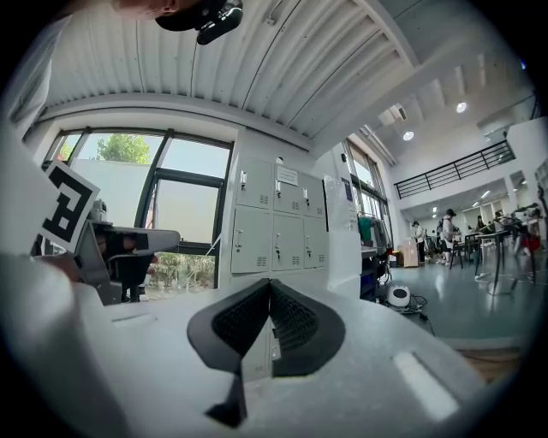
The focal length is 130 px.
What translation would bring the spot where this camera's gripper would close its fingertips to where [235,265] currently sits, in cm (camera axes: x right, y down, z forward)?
(-22.4, 25.1, 65.1)

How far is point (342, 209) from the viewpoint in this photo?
1.40 m

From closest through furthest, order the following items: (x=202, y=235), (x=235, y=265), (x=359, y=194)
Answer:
(x=235, y=265) → (x=202, y=235) → (x=359, y=194)

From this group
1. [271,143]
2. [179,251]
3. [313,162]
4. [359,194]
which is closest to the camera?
[179,251]

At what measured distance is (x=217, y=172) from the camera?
62.37 inches

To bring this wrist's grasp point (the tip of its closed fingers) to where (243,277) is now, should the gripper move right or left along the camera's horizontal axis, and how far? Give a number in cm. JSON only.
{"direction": "left", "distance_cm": 17.4}

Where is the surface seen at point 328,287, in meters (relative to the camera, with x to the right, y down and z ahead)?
(0.527, 0.661, 1.070)

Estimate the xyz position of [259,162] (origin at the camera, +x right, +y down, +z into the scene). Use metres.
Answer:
(-0.107, -0.438, 1.001)

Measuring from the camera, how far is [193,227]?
1.38 m

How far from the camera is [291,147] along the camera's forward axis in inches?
73.23

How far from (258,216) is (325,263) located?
754mm

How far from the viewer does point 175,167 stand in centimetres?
135.8

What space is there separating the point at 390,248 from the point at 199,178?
3.69 m

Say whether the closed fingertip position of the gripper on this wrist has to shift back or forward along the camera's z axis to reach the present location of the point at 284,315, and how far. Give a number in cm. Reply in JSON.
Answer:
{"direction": "back", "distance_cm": 2.3}

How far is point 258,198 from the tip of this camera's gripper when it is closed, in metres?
0.85

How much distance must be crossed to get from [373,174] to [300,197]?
4.99m

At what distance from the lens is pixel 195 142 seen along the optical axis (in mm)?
1534

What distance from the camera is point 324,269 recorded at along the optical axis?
3.518ft

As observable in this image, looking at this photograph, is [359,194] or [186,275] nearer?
[186,275]

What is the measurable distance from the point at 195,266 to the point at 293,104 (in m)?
2.32

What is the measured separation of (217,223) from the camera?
4.764ft

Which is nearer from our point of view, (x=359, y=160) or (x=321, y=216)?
(x=321, y=216)

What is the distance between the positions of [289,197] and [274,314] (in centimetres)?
101.1

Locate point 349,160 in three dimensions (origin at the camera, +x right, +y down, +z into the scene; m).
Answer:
(2.231, -1.625, 3.220)

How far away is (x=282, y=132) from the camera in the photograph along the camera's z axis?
1.70 metres

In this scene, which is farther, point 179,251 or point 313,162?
point 313,162

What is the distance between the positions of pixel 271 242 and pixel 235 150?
1191mm
